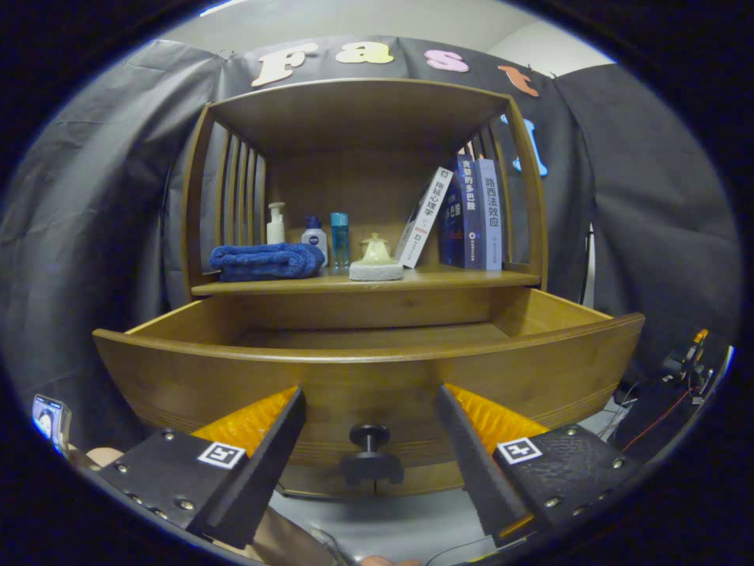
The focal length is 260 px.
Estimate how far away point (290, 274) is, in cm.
37.9
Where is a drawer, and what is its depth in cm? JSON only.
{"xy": [190, 380], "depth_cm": 14.0}
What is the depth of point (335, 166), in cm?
61.6
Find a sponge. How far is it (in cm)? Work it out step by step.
Location: (364, 272)
Endpoints: (349, 271), (403, 273)
Size in the image = √((403 − 349)² + (273 − 271)²) = 54 px
Actual size ≈ 7.0 cm
Depth = focal length × actual size / size in the image = 260 × 7.0 / 54 = 33.7 cm
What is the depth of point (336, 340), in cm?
42.8
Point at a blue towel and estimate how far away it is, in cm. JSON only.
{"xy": [281, 260], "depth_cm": 37.0}
